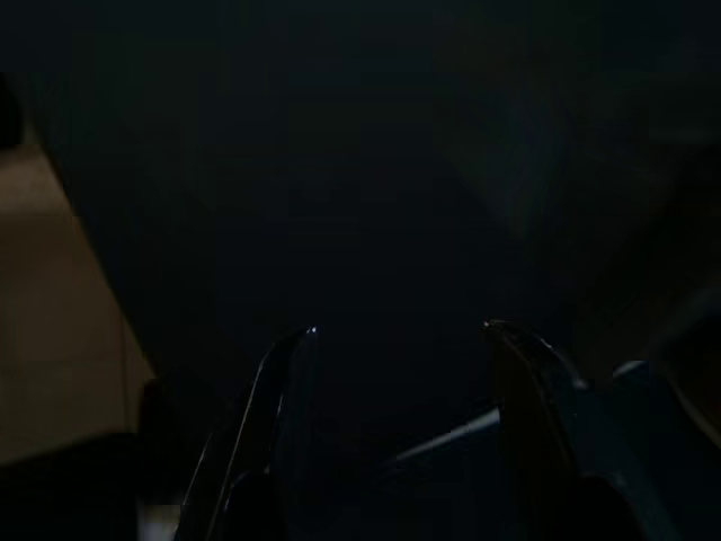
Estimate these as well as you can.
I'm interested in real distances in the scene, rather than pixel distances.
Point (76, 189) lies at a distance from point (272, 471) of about 7.6 in.
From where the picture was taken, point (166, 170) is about 8.7 in away.
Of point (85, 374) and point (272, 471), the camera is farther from point (85, 374).
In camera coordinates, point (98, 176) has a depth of 8.3 in.
